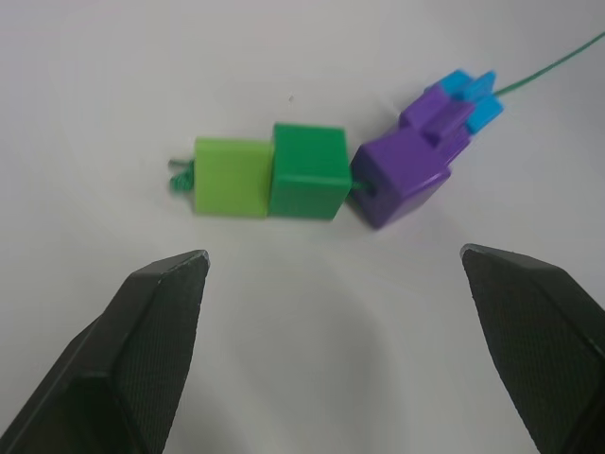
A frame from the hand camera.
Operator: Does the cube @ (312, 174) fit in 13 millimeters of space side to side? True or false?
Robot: False.
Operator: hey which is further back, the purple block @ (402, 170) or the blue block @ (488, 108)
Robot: blue block
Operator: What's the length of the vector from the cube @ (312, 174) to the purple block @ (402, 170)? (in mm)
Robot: 38
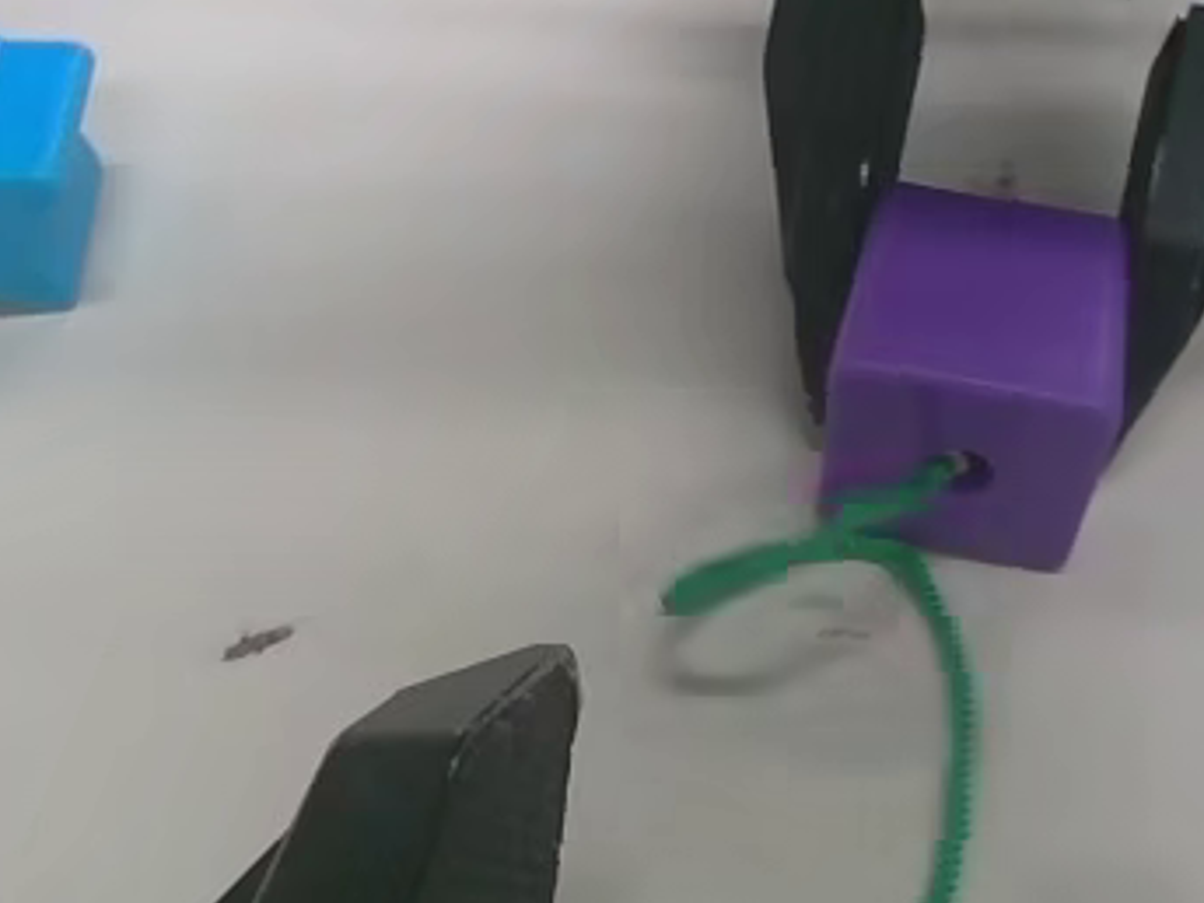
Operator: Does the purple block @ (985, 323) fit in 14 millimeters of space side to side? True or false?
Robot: False.
